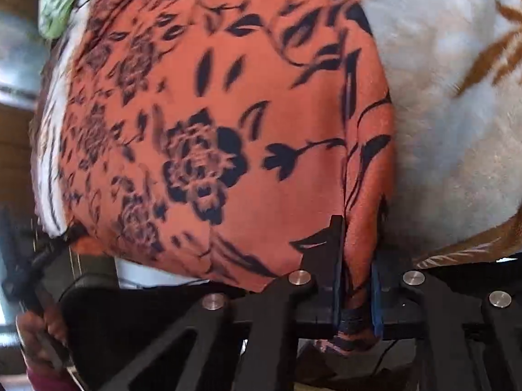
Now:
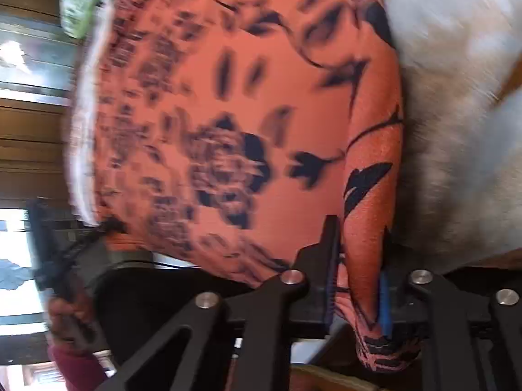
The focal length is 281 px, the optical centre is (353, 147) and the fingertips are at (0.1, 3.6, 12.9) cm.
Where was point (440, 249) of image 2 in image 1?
[409, 233]
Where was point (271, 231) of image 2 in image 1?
[244, 225]
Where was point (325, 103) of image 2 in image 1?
[299, 97]
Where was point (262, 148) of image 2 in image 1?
[239, 142]
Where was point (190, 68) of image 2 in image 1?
[168, 67]
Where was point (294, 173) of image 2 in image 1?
[268, 164]
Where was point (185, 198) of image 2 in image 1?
[157, 196]
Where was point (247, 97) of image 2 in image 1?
[225, 94]
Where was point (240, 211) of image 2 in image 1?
[214, 205]
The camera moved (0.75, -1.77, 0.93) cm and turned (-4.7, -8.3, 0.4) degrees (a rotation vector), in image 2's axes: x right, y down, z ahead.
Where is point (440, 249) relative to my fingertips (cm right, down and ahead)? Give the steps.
In image 1: (409, 233)
Lens distortion: too large to triangulate
Depth by eye: about 13.5 cm
Right of the camera: about 4.5 cm
Down from the camera: about 5.3 cm
From the fingertips = (right, down, depth) - fingertips = (4.5, 5.3, 13.5) - (0.1, 3.6, 12.9) = (4.4, 1.7, 0.6) cm
If I closed now, would that point be between the fingertips? maybe
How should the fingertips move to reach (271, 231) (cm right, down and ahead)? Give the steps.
In image 1: (244, 225)
Lens distortion: large, but it has little effect on this depth
Without the rotation = (244, 225) rotated by (4.7, 8.3, -0.4) degrees = (291, 198)
Disparity in y = 198 - 231 = -33 px
Pixels from centre = 198 - 147 = 51 px
Depth = (focal length * move down - pixels from centre * move ahead) / disparity = (281 * (-1.77) - 51 * 0.93) / (-33) = (-497.37 - 47.43) / (-33) = -544.8 / (-33) = 16.5 cm
Right of the camera: about -5.1 cm
Down from the camera: about 5.2 cm
From the fingertips = (right, down, depth) - fingertips = (-5.1, 5.2, 16.5) - (0.1, 3.6, 12.9) = (-5.2, 1.6, 3.6) cm
If I closed now, would that point be between the fingertips? no
